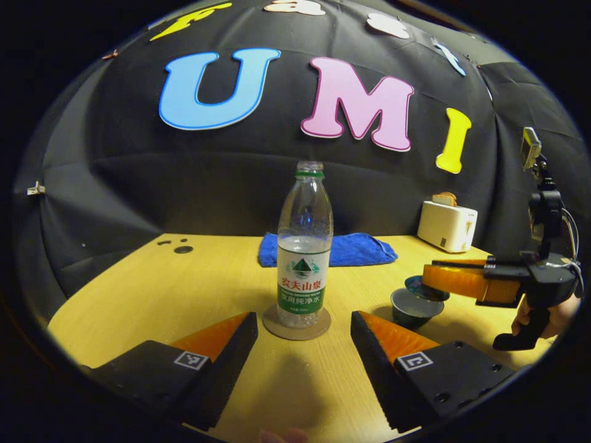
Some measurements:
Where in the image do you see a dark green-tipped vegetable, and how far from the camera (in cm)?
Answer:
I can't see the dark green-tipped vegetable here.
